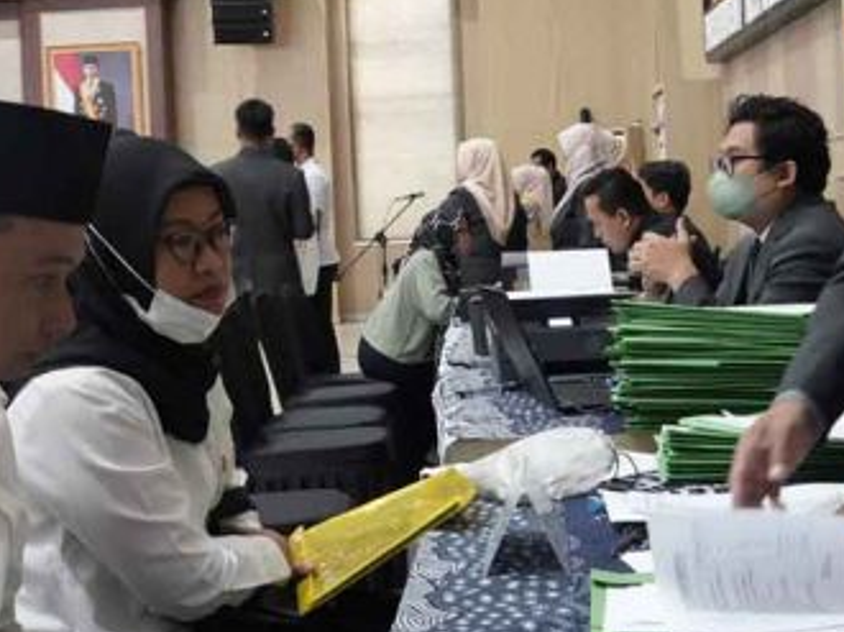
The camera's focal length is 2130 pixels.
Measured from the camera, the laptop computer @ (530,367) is 3.92 meters away.
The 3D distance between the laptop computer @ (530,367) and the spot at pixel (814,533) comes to 1.69 meters.
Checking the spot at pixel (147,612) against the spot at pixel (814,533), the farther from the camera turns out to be the spot at pixel (147,612).
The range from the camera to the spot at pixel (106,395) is 2.85 meters.
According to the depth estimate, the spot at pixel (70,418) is 2.83 meters from the camera.
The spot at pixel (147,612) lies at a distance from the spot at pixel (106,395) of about 0.34 meters.
